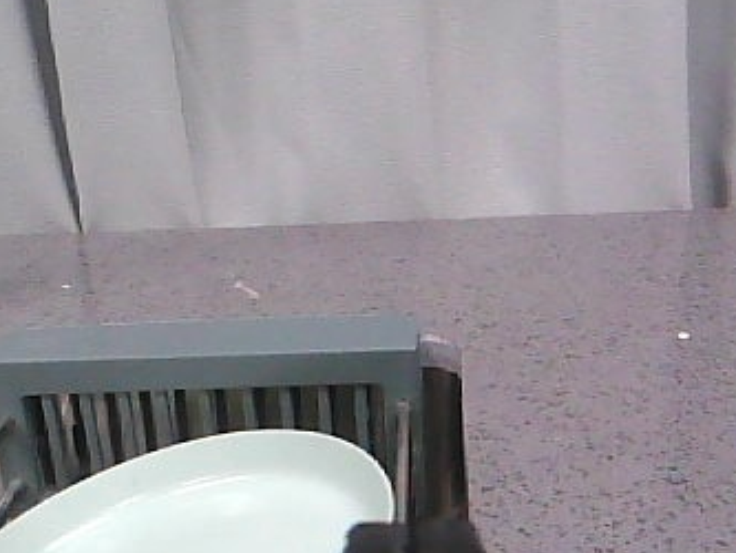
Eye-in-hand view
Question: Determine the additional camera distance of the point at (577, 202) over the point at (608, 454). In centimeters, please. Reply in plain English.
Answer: That's about 26.0 cm.

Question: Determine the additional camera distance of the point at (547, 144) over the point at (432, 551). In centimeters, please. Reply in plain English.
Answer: That's about 54.6 cm.

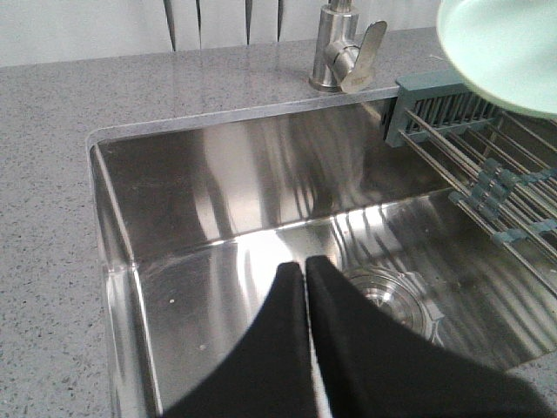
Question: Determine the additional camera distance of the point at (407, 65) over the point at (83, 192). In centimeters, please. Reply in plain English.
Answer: That's about 24.4 cm.

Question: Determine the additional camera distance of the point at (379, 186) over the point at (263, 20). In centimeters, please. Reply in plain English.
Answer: That's about 10.9 cm.

